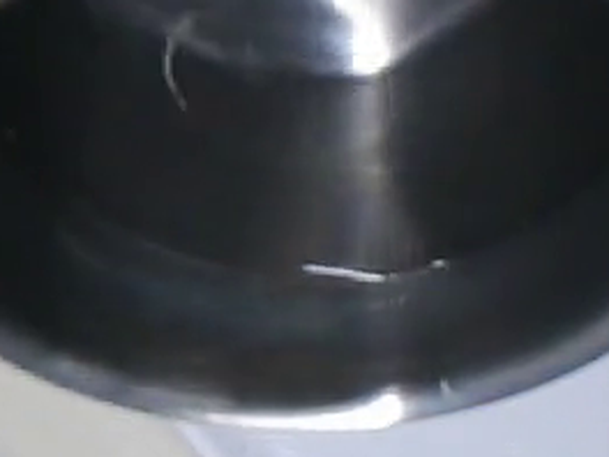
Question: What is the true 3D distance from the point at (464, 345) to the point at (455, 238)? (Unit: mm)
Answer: 14 millimetres

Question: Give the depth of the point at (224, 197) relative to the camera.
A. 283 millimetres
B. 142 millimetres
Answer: B. 142 millimetres

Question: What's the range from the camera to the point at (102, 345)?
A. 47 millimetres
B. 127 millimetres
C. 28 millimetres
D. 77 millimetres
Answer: B. 127 millimetres

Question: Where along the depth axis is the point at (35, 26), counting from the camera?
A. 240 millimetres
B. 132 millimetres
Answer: B. 132 millimetres

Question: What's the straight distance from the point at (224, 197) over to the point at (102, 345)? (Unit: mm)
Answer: 25 millimetres

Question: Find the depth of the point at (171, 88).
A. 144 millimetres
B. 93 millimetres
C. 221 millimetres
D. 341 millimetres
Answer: A. 144 millimetres

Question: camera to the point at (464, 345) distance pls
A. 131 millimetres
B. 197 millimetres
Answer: A. 131 millimetres

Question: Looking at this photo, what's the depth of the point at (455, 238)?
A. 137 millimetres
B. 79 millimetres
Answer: A. 137 millimetres

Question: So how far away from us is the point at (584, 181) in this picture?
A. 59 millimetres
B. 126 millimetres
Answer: B. 126 millimetres

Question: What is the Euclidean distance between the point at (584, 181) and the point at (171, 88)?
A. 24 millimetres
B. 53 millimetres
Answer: B. 53 millimetres

